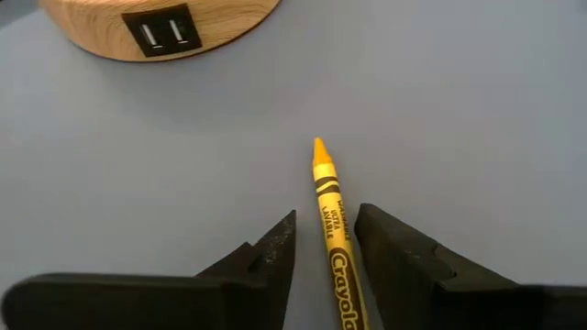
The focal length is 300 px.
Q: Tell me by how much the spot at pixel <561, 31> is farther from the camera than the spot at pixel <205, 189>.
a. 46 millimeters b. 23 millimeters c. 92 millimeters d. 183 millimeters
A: b.
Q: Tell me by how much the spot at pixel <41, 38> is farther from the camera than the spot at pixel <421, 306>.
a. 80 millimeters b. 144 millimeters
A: a.
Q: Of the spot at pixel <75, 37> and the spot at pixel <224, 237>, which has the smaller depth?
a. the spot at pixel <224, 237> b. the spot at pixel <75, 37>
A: a.
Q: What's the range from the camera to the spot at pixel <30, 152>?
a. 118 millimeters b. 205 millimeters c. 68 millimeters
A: a.
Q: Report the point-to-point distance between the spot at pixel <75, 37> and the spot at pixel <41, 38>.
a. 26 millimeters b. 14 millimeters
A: a.
